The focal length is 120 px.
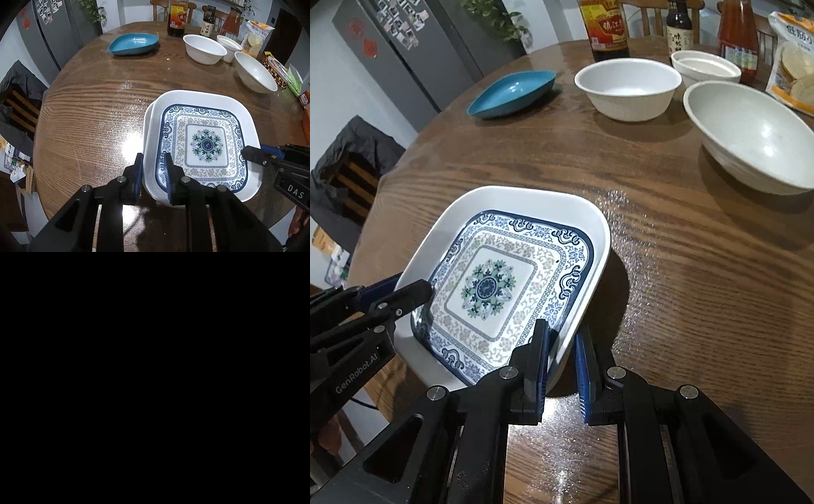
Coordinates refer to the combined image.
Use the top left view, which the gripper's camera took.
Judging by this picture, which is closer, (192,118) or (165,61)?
(192,118)

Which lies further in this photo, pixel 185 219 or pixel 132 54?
pixel 132 54

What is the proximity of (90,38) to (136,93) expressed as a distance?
127.9 cm

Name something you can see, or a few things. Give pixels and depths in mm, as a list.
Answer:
- patterned square plate [205,143]: 142 mm
- white plate [148,120]: 149 mm

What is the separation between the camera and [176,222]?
113mm

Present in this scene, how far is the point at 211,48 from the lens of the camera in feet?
0.832

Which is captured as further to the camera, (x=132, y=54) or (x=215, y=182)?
(x=132, y=54)

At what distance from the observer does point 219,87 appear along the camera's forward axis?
0.713 feet

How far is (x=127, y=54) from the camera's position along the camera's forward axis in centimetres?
26.9

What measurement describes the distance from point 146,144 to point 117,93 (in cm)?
12.7

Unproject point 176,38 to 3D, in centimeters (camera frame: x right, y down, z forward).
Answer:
(7.5, -30.6, 32.9)

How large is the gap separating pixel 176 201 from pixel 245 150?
11.7 cm

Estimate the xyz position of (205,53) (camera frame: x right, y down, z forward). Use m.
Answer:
(0.108, -0.156, 0.204)

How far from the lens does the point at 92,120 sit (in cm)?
17.9

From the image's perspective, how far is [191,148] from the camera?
0.140 meters

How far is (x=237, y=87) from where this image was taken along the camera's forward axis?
0.735ft

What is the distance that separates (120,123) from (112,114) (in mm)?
24

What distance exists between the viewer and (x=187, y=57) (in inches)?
10.49
